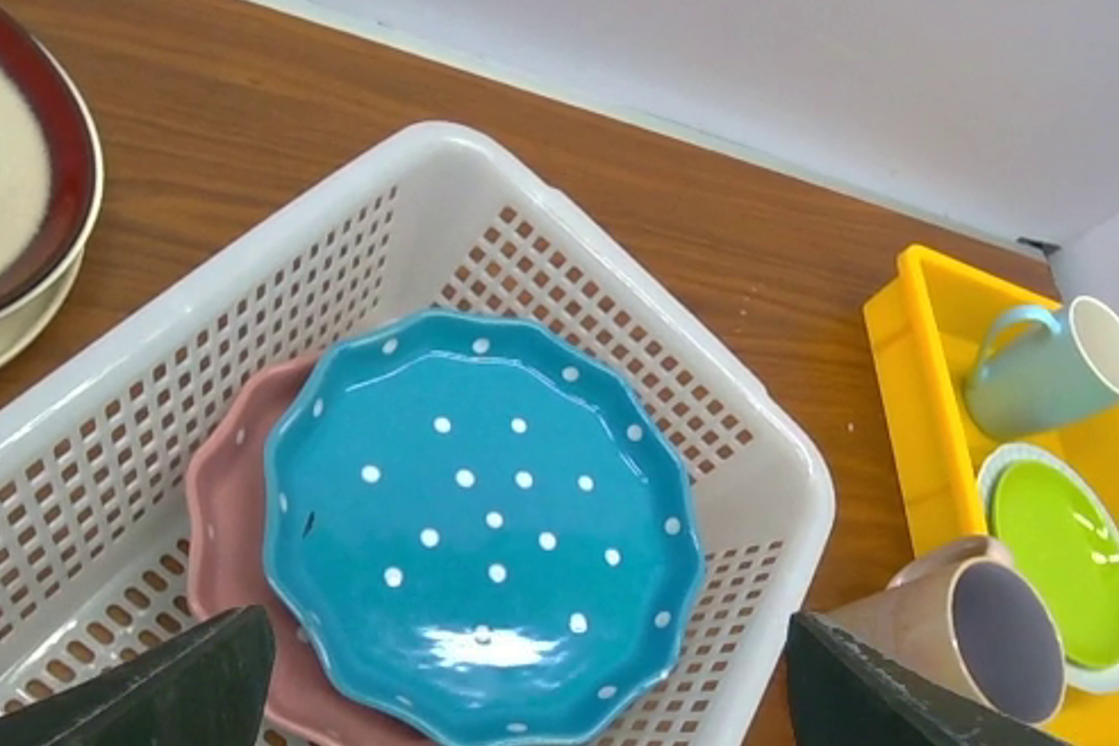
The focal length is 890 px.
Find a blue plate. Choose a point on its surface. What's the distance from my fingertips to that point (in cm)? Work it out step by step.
Where the fingertips would meet: at (525, 631), depth: about 14.8 cm
Blue plate: at (485, 558), depth: about 37.9 cm
Forward = object depth - fingertip depth = 37.9 - 14.8 = 23.1 cm
Right of the fingertips: about -3.0 cm
Down from the fingertips: about 0.7 cm
Straight-line distance = sqrt(forward^2 + right^2 + down^2) = sqrt(23.1^2 + (-3.0)^2 + 0.7^2) = 23.3 cm
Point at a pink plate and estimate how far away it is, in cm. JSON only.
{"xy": [224, 483], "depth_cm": 34.9}
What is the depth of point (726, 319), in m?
0.600
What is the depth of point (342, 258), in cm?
37.8
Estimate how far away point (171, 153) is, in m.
0.441
